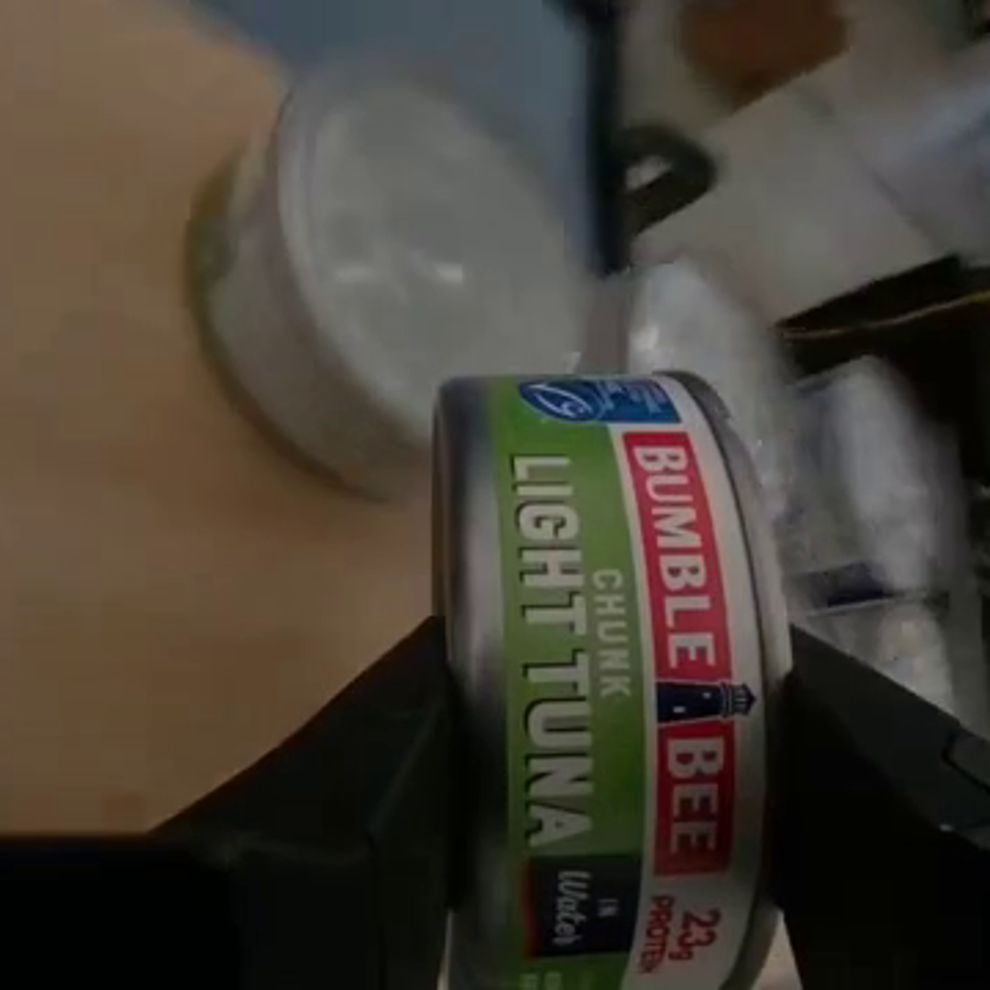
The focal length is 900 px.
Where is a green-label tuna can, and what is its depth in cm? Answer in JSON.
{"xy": [614, 661], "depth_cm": 8.3}
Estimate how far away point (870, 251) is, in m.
3.24
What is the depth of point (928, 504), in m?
0.34
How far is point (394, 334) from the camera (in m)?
0.16
